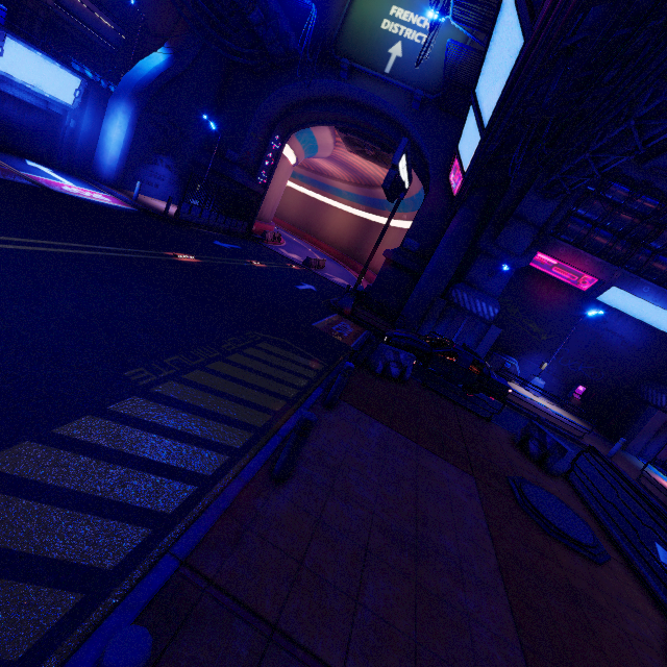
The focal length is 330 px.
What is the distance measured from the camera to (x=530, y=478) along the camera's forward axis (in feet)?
28.7

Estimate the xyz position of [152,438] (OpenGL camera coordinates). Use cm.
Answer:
(-246, -142, -453)

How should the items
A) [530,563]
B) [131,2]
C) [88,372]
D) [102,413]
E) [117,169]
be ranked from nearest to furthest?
[102,413] < [88,372] < [530,563] < [117,169] < [131,2]

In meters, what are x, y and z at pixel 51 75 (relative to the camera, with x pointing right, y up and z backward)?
(-13.32, 12.19, -15.76)

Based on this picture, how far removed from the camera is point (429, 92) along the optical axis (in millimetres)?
19688

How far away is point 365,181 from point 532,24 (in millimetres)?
43514

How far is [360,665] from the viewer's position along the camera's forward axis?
3033mm

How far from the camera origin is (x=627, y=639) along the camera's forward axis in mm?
4953

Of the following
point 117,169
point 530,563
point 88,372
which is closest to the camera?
point 88,372

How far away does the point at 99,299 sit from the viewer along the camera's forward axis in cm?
727

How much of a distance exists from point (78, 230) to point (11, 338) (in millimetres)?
7298

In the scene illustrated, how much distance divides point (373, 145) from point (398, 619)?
96.0ft

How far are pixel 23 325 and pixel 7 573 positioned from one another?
13.7ft

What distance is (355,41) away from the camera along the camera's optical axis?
20203 mm

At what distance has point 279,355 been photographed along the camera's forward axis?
8992 mm

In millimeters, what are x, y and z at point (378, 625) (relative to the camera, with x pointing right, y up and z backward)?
(467, -3013, -3438)

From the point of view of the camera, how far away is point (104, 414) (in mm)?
4527

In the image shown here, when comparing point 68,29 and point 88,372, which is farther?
point 68,29

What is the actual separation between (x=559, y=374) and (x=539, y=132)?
47.9 feet

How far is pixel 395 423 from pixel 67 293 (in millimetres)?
7689

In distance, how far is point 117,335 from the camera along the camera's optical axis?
636 cm

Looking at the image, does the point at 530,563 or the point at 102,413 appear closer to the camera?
the point at 102,413

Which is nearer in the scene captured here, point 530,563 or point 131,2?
point 530,563
